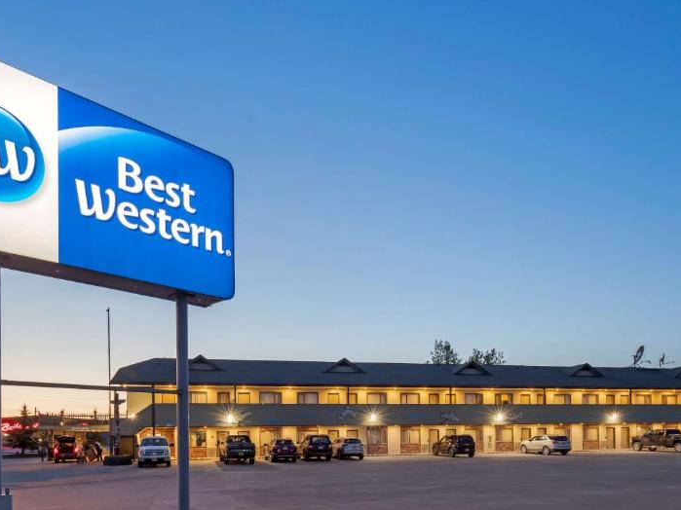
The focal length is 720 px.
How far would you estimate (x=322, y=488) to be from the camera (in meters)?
24.6

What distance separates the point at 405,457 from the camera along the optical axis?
48.2 metres

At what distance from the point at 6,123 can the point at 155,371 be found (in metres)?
46.6

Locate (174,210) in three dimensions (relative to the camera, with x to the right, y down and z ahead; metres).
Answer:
(-2.33, -0.62, 10.12)

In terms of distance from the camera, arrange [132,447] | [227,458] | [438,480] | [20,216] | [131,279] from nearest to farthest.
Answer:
[20,216]
[131,279]
[438,480]
[227,458]
[132,447]

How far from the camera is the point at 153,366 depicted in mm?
53266

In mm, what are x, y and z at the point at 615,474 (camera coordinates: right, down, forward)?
(11488, 9209, 30579)

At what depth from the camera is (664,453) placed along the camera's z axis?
170 feet

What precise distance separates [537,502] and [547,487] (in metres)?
5.22

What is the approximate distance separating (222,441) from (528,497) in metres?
30.0

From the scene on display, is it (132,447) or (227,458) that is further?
(132,447)

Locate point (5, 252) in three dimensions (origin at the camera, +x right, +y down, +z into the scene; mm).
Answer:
(-3554, -25, 7571)

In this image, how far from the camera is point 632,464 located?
124 feet

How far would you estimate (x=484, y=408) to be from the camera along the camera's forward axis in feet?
189

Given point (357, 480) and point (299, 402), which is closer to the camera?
point (357, 480)

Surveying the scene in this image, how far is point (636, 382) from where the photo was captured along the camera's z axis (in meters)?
66.0

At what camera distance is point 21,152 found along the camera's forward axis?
7.94 meters

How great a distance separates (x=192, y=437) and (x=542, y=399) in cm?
3064

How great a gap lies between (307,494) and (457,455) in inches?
1180

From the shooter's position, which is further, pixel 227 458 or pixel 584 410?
pixel 584 410

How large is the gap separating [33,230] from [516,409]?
2161 inches

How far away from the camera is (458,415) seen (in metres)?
56.4

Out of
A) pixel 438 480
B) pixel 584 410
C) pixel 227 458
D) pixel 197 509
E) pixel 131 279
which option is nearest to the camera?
pixel 131 279
